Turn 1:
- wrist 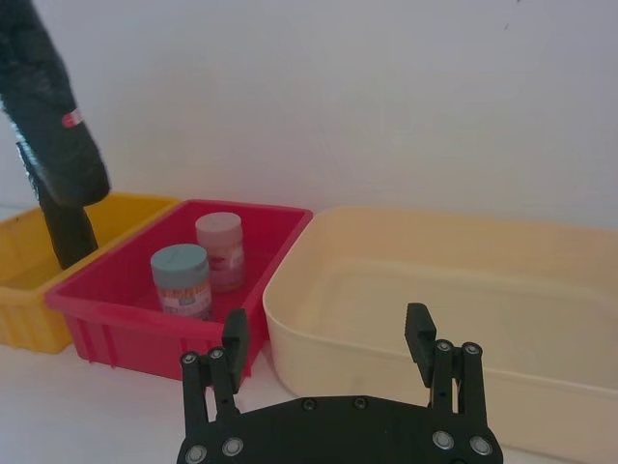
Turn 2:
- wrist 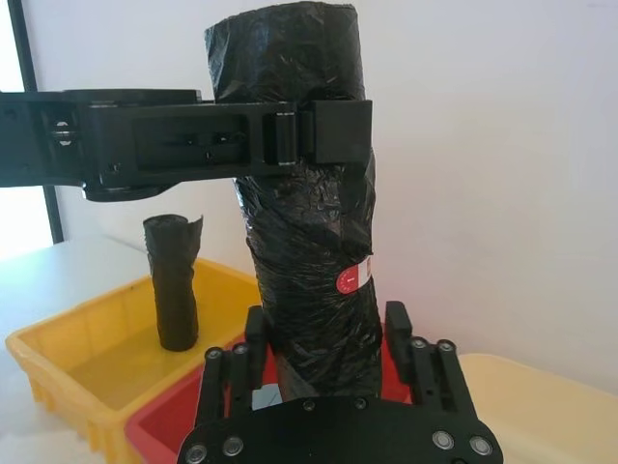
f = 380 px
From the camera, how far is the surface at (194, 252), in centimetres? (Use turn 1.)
Approximately 35.0 centimeters.
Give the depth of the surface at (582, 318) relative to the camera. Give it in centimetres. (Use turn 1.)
Approximately 37.8 centimeters.
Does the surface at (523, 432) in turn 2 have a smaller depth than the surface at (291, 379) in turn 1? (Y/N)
N.
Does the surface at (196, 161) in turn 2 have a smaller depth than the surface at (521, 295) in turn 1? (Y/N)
Y.
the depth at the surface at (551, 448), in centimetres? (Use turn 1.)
Approximately 24.7 centimeters.
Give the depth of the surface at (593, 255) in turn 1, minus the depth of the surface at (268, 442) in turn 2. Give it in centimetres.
31.3 centimeters.
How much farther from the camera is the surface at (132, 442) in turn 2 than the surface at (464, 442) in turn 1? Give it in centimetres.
17.1 centimeters.
